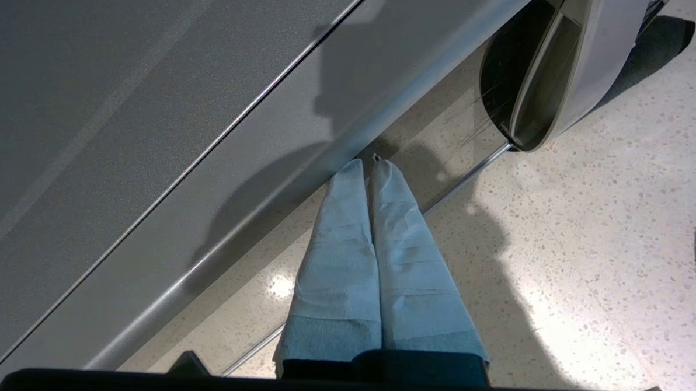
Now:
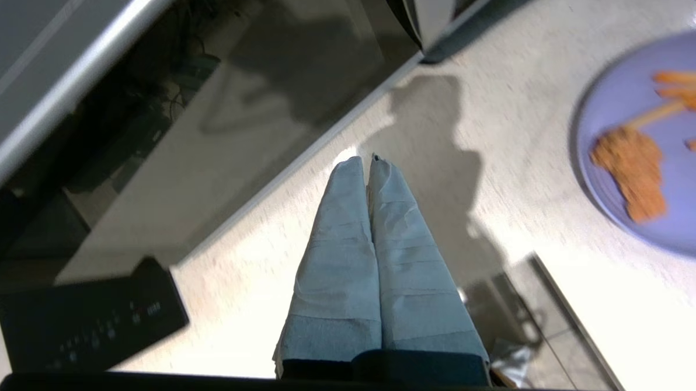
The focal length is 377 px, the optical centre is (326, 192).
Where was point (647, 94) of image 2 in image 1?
out of view
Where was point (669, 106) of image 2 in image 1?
out of view
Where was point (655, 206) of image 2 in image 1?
out of view
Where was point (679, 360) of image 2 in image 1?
out of view
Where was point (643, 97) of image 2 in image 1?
out of view
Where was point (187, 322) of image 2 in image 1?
out of view
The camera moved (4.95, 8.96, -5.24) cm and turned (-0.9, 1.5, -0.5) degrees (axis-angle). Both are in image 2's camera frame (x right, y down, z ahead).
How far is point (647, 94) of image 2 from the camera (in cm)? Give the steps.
In image 1: out of view, so can't triangulate
Depth ≈ 32.6 cm
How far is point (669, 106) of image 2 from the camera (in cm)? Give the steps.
In image 1: out of view, so can't triangulate
Depth ≈ 32.3 cm
